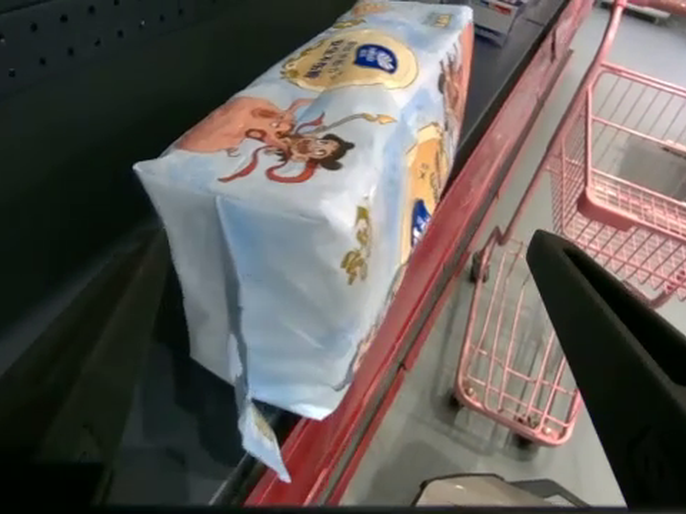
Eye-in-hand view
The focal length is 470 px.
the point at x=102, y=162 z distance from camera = 30 centimeters
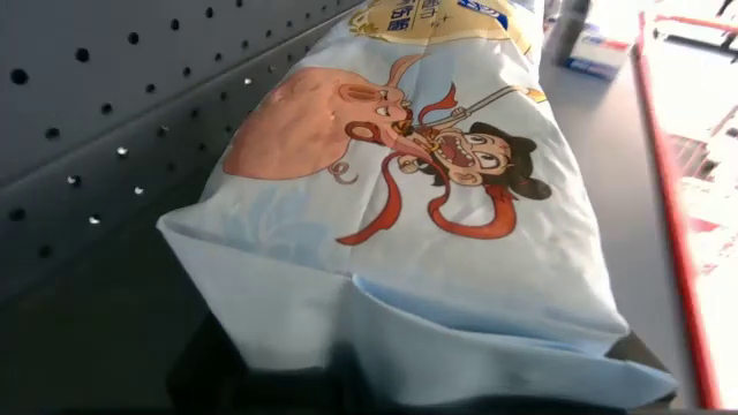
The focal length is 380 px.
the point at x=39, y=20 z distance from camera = 14 centimeters
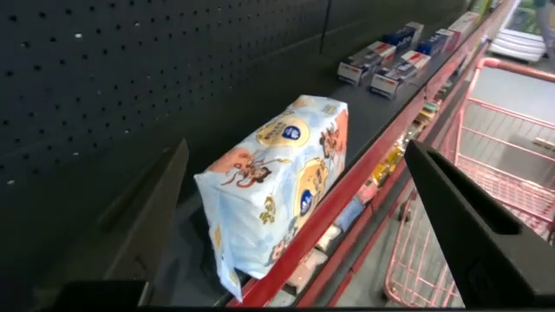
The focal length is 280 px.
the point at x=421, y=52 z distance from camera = 78 centimeters
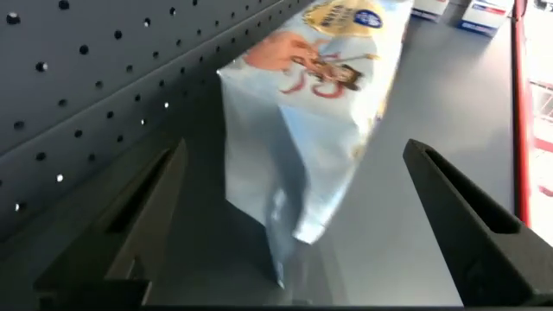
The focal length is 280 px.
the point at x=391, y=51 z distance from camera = 17 centimeters
